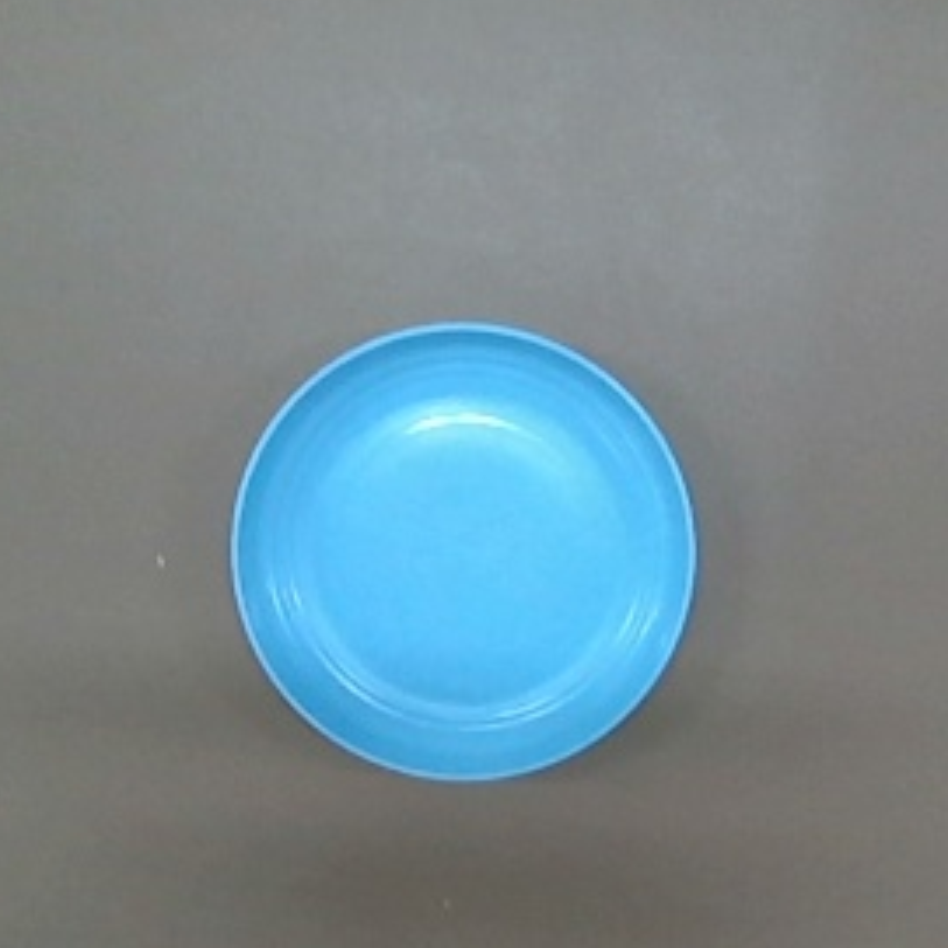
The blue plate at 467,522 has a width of 19.7 centimeters.
